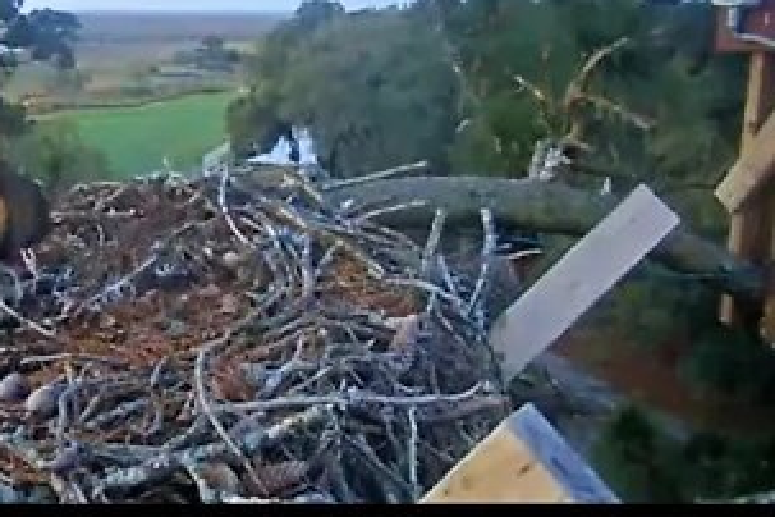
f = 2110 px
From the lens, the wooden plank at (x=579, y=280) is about 3.59 m away.
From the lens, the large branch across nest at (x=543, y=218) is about 3.86 m away.
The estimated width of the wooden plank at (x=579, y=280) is 0.09 m.
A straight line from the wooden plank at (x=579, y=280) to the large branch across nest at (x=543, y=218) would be 0.28 m long.
